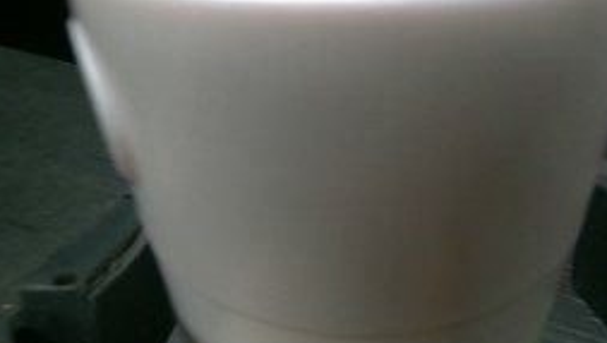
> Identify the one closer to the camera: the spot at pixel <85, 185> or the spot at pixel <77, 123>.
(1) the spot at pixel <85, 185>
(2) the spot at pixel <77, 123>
(1) the spot at pixel <85, 185>
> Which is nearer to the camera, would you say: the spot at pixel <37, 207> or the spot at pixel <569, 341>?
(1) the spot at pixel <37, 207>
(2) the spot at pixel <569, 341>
(2) the spot at pixel <569, 341>
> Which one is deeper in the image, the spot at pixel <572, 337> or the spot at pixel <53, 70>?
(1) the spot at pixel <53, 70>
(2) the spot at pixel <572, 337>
(1) the spot at pixel <53, 70>
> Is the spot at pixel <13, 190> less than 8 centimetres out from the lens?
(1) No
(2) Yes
(1) No
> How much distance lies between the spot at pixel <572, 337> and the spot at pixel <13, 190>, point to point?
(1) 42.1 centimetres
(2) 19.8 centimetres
(2) 19.8 centimetres
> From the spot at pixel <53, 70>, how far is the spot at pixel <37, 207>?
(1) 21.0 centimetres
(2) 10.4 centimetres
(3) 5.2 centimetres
(2) 10.4 centimetres
